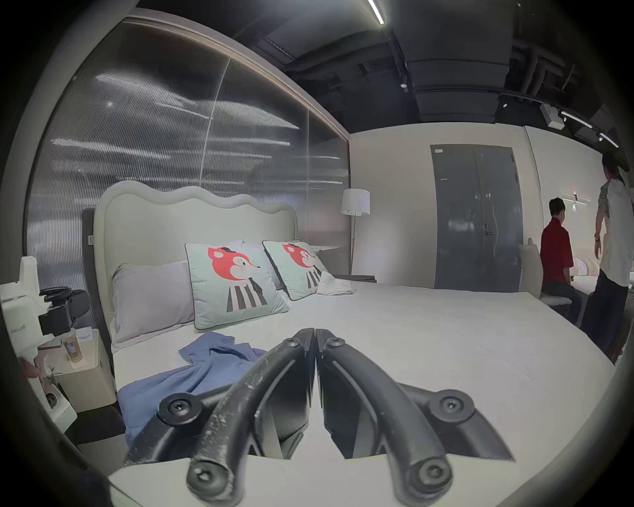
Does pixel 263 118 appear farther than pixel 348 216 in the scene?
No

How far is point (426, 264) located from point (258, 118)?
8.915 ft

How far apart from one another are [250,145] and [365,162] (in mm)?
2113

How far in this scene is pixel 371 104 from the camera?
251.0 cm

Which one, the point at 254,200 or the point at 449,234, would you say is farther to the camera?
the point at 449,234

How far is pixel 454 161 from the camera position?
204.3cm

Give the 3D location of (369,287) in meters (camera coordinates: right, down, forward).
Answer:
(0.353, 0.223, 1.204)

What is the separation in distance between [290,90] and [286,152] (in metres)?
0.85

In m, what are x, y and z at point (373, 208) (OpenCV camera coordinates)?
(0.884, -0.697, 2.769)

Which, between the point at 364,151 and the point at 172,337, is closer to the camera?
the point at 172,337

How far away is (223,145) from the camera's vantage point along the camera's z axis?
107.0 centimetres

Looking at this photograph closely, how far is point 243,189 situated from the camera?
126.1 cm

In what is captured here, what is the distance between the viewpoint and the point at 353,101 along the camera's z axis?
267.5 centimetres

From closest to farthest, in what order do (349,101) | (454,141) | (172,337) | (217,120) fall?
(172,337), (217,120), (454,141), (349,101)

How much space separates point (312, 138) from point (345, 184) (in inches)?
39.65

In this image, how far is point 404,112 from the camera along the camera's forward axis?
2266mm

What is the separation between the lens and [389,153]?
2.56 meters

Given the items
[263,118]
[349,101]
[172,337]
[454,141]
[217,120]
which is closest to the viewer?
[172,337]

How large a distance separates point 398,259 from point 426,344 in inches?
91.59

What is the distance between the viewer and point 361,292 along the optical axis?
1099 millimetres

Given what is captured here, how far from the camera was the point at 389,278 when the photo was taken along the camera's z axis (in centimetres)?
270.7

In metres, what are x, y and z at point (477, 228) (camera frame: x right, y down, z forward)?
(2.238, -0.352, 1.978)

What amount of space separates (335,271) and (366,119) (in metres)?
2.62
